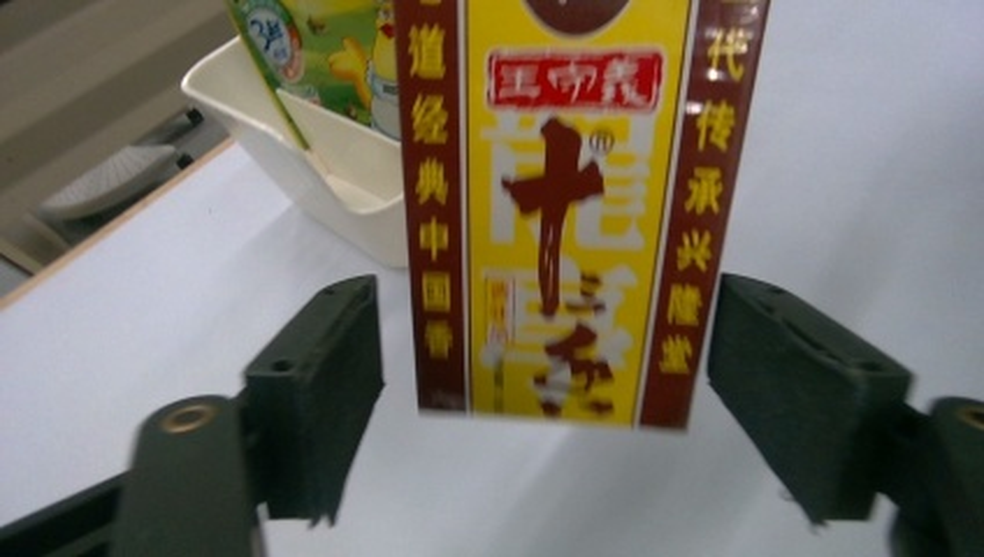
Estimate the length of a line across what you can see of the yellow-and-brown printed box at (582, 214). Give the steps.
Real span ~ 5.0 cm
Opposite edges: (407, 214), (727, 214)
Span in the image = 727 - 407 = 320 px
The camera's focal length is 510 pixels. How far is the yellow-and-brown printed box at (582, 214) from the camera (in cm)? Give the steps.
Depth = focal length * real span / span in the image = 510 * 5.0 / 320 = 8.0 cm
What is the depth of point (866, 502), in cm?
6.7
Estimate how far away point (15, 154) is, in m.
1.048
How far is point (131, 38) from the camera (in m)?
1.113
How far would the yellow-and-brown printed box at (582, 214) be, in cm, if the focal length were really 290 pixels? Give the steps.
Depth = focal length * real span / span in the image = 290 * 5.0 / 320 = 4.5 cm
